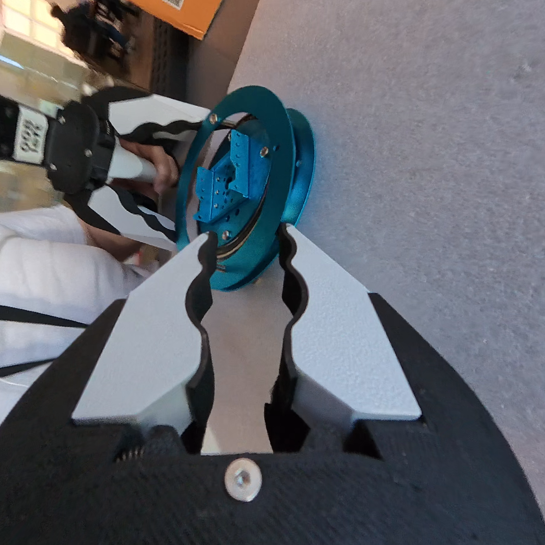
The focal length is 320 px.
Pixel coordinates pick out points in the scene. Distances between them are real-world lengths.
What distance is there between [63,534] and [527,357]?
0.108 metres

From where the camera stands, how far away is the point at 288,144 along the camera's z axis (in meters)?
0.152

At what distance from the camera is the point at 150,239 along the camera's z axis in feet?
0.775

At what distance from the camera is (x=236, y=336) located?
7.99 inches

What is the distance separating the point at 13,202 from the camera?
81.76 inches

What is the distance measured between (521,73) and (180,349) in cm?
12.8

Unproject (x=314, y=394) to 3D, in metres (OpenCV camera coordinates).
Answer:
(0.008, 0.026, 0.070)

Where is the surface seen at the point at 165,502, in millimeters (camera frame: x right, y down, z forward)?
(-17, 34, 48)

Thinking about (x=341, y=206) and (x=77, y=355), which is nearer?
(x=77, y=355)

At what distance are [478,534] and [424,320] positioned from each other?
7.1 centimetres

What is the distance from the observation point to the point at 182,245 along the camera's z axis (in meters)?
0.225

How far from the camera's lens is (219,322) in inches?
8.71

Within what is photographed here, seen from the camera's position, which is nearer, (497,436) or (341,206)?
(497,436)

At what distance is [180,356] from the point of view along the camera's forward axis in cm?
7.5

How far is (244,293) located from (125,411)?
0.141 m

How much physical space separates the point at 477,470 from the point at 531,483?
0.147 ft

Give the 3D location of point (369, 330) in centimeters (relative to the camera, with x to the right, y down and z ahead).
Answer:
(2.4, 1.5, 8.5)

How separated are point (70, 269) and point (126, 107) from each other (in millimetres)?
200

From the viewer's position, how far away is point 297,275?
0.103 m

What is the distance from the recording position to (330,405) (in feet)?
0.224
